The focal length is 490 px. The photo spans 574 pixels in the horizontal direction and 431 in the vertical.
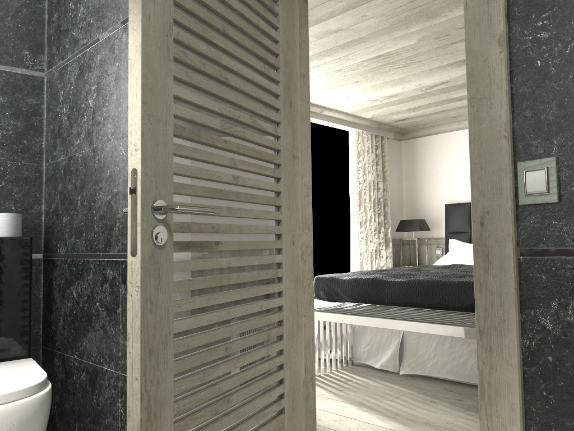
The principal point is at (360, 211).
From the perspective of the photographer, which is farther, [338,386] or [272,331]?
[338,386]

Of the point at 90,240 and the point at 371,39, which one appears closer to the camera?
the point at 90,240

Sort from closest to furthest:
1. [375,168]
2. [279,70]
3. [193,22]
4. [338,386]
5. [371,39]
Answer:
[193,22], [279,70], [338,386], [371,39], [375,168]

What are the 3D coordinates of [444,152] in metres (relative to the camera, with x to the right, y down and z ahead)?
(1.25, -0.87, 7.28)

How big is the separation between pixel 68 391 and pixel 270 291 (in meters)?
1.43

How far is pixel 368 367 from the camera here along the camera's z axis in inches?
171

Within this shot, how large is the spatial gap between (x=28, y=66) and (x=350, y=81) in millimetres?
2929

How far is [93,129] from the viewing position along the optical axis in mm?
2552

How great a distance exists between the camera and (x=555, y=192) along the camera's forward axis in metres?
1.38

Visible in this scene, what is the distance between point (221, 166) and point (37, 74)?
6.43 ft

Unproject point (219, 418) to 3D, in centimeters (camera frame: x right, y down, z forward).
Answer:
(-52, 77, 182)

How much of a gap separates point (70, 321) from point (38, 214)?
0.76 metres

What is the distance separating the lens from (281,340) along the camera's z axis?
2.26 meters

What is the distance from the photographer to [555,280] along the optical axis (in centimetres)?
138

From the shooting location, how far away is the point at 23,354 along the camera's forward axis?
106 inches

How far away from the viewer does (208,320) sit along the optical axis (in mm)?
1754

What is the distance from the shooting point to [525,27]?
1.47m

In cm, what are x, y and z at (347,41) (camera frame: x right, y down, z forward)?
(-10, -143, 412)

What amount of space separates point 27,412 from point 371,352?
273 centimetres

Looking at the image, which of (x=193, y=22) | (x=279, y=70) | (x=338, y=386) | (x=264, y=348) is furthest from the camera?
(x=338, y=386)

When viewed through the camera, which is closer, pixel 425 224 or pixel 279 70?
pixel 279 70

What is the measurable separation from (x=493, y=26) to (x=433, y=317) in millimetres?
2344

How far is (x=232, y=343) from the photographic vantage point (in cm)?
189
